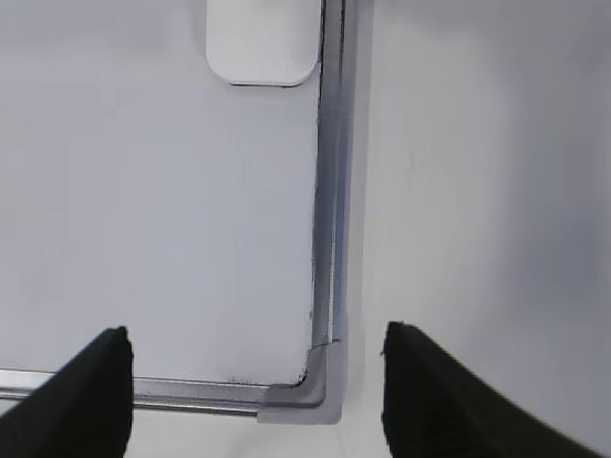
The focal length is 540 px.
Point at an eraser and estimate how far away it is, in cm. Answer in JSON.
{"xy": [265, 44], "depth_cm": 31.5}
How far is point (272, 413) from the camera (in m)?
0.32
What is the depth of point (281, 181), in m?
0.33
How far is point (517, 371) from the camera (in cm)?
31.7
